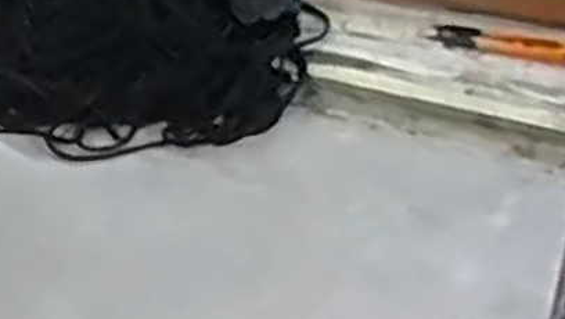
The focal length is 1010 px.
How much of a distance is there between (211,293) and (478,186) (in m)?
0.190

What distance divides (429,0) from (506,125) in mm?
129

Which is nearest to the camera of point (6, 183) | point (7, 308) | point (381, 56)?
point (7, 308)

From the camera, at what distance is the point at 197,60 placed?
71.3cm

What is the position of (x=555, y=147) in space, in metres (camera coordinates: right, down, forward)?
(0.177, -0.008, 0.676)

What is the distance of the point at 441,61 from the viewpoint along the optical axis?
73.0 centimetres

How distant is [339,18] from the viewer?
2.513 ft

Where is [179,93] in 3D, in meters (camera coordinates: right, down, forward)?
(-0.072, -0.046, 0.705)

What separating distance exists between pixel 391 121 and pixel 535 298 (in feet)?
0.537

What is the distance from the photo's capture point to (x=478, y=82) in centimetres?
71.4

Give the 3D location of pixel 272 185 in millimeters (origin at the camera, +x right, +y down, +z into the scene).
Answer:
(-7, 16, 649)

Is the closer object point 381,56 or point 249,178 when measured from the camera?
point 249,178

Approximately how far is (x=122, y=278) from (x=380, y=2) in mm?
307

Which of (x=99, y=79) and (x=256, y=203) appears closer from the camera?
(x=256, y=203)

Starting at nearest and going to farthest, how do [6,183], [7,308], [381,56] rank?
[7,308] → [6,183] → [381,56]

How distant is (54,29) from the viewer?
0.714 metres

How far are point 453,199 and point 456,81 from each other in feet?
0.328

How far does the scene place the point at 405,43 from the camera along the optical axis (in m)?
0.740

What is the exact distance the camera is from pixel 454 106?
2.307ft

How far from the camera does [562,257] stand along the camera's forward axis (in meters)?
0.630

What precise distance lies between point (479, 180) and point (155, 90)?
0.746 ft

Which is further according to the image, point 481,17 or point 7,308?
point 481,17

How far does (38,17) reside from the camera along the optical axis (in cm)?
71.9
